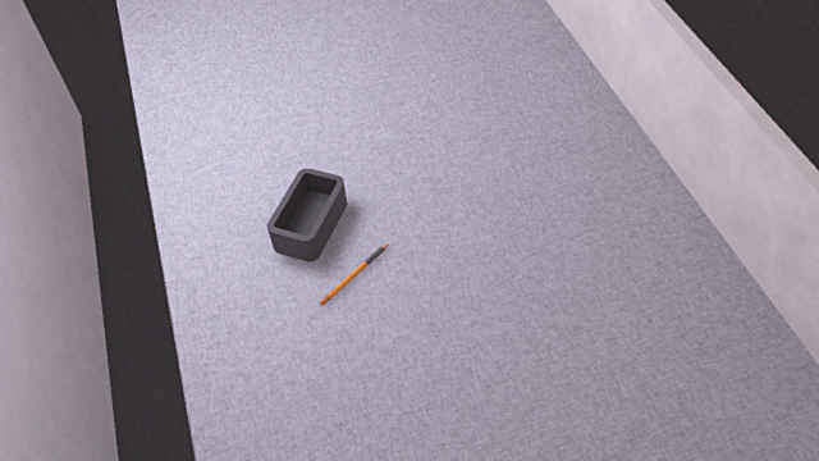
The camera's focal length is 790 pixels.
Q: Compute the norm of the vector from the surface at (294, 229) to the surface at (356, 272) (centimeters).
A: 11.6 centimeters
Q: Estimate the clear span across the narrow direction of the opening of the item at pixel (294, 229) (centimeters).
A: 5.2 centimeters
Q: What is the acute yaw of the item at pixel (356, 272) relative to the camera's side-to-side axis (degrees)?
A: 48 degrees
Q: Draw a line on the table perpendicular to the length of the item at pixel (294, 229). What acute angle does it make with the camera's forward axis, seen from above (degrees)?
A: 70 degrees
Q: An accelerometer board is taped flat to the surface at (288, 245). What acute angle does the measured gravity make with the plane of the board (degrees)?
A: 0 degrees
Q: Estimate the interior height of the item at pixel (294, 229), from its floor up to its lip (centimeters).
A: 3.8 centimeters
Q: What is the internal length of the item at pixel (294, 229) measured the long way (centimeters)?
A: 10.4 centimeters
